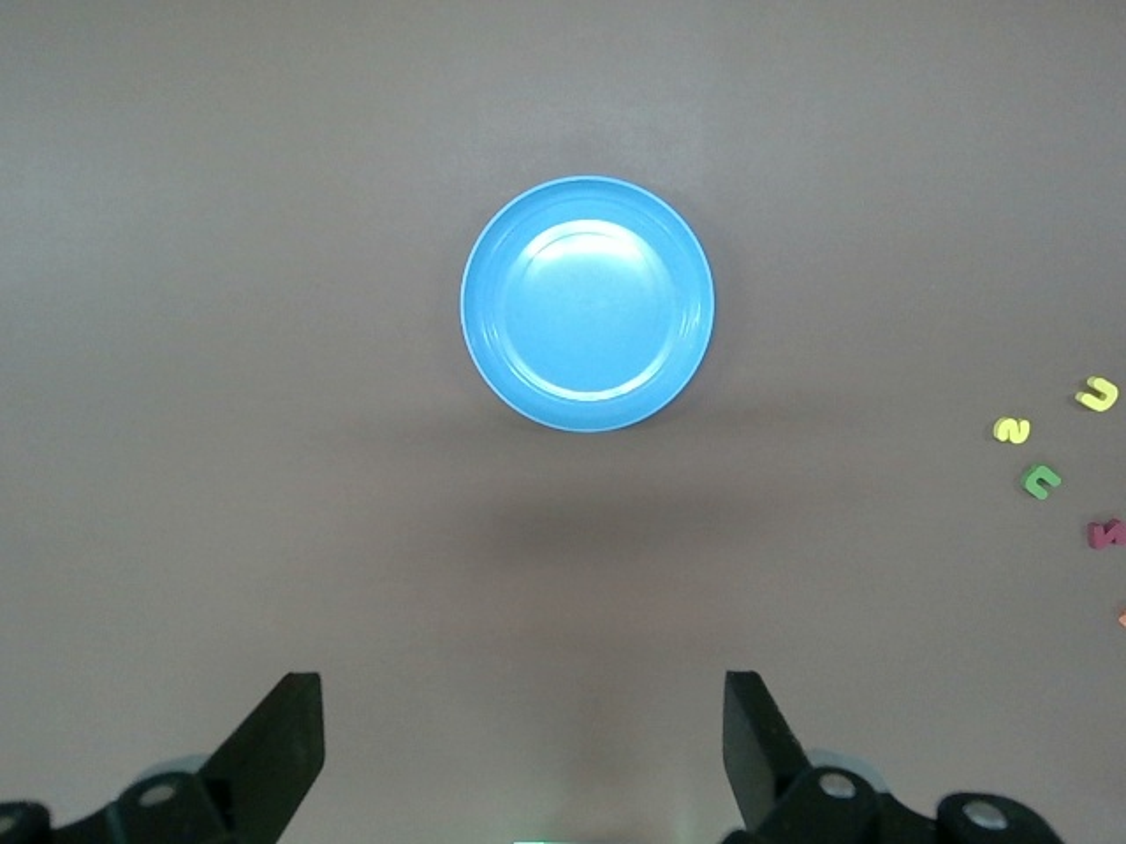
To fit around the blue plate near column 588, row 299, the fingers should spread 19.6 centimeters.
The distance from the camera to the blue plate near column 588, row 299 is 54.5 centimeters.
